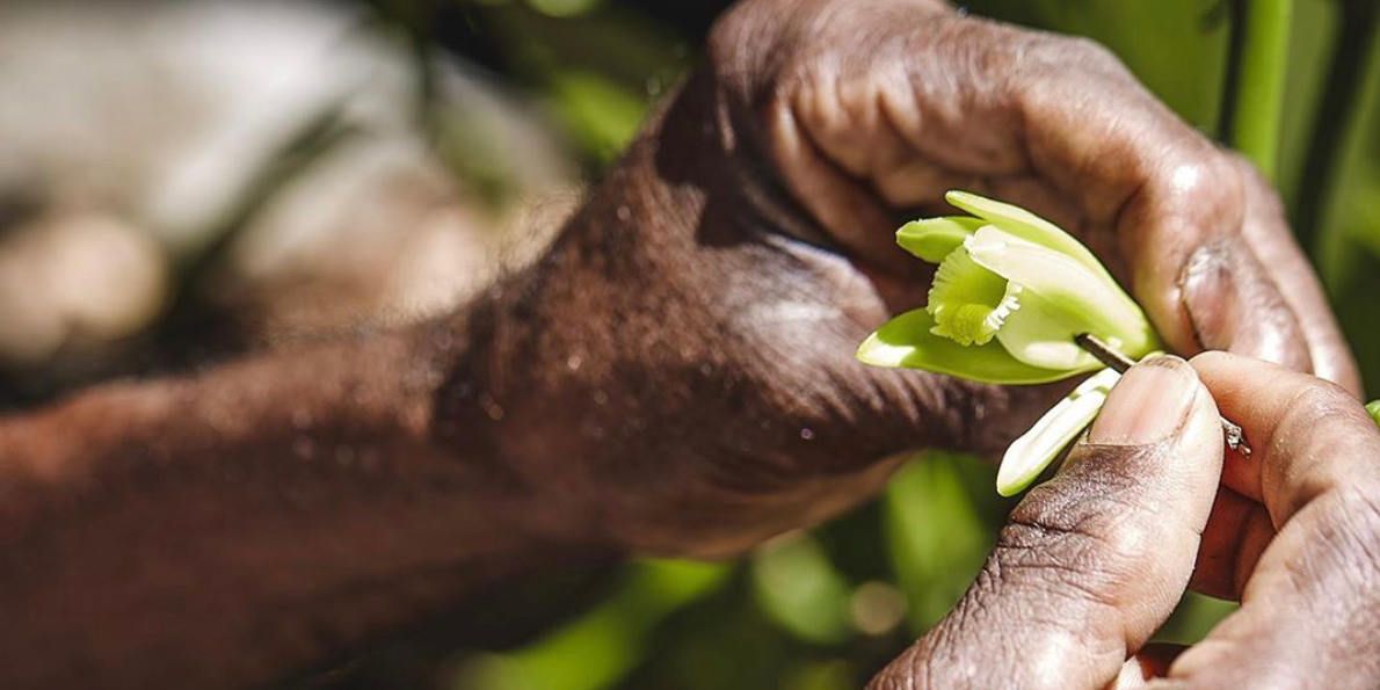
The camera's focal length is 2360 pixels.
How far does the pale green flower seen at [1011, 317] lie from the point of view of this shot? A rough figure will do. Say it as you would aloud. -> fourteen inches
